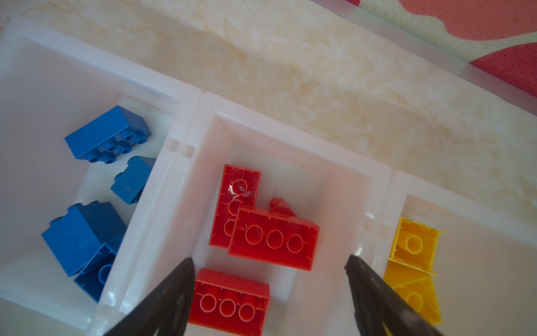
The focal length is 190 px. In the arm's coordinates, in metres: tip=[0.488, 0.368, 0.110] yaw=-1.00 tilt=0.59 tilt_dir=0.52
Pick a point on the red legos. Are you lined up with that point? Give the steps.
Red legos: at (273, 238)
Going straight down, the gripper lands at: (266, 241)
Offset right in the picture ≈ 0.005 m
Offset up in the picture ≈ 0.000 m
Picture right, in the arm's axes = (cos(yaw), sin(yaw)) = (cos(-1.00), sin(-1.00)) = (0.540, -0.841)
Picture up, in the arm's axes = (-sin(yaw), cos(yaw)) = (0.841, 0.540)
Move = offset right × picture right + offset up × picture up = 0.005 × (0.540, -0.841) + 0.000 × (0.841, 0.540) = (0.003, -0.004) m
Goal = tip + move = (0.488, 0.368) + (0.003, -0.004) = (0.491, 0.364) m
Distance to move = √(0.003² + (-0.004)²) = 0.005 m
Lined up (within 0.02 m)? 0.005 < 0.02, so yes
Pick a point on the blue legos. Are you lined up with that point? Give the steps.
Blue legos: at (107, 136)
Going straight down, the gripper lands at: (266, 241)
Offset right in the picture ≈ -0.129 m
Offset up in the picture ≈ 0.077 m
Picture right, in the arm's axes = (cos(yaw), sin(yaw)) = (cos(-1.00), sin(-1.00)) = (0.540, -0.841)
Picture up, in the arm's axes = (-sin(yaw), cos(yaw)) = (0.841, 0.540)
Move = offset right × picture right + offset up × picture up = -0.129 × (0.540, -0.841) + 0.077 × (0.841, 0.540) = (-0.005, 0.150) m
Goal = tip + move = (0.488, 0.368) + (-0.005, 0.150) = (0.483, 0.518) m
Distance to move = √((-0.005)² + 0.150²) = 0.150 m
Lined up (within 0.02 m)? 0.150 ≥ 0.02, so no
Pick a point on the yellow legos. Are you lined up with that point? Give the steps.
Yellow legos: at (413, 244)
Going straight down, the gripper lands at: (266, 241)
Offset right in the picture ≈ 0.113 m
Offset up in the picture ≈ -0.005 m
Picture right, in the arm's axes = (cos(yaw), sin(yaw)) = (cos(-1.00), sin(-1.00)) = (0.540, -0.841)
Picture up, in the arm's axes = (-sin(yaw), cos(yaw)) = (0.841, 0.540)
Move = offset right × picture right + offset up × picture up = 0.113 × (0.540, -0.841) + (-0.005) × (0.841, 0.540) = (0.057, -0.098) m
Goal = tip + move = (0.488, 0.368) + (0.057, -0.098) = (0.545, 0.270) m
Distance to move = √(0.057² + (-0.098)²) = 0.113 m
Lined up (within 0.02 m)? 0.113 ≥ 0.02, so no
